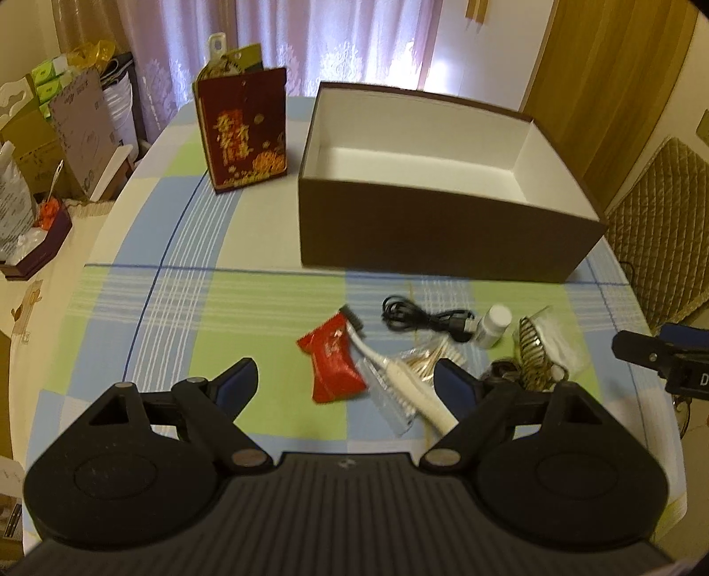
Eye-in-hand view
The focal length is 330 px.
**Question:** I need to know if pixel (184, 388) is closer than 0.06 m to the camera. Yes or no?
**Answer:** No.

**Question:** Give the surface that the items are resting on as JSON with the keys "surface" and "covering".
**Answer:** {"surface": "table", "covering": "checked cloth in blue, green and white"}

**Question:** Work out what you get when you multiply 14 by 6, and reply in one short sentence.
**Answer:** 14 multiplied by 6 is 84.

**Question:** The checked tablecloth at (212, 306) vs the toothbrush at (400, 377), which is nearer the lens?
**Answer:** The toothbrush.

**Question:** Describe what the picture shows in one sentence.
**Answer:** A black gripper is held over a table where a red packet, a coiled black cable, a white brush-like item and other small things lie in front of an empty open box.

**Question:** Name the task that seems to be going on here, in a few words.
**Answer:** Packing small items into a box

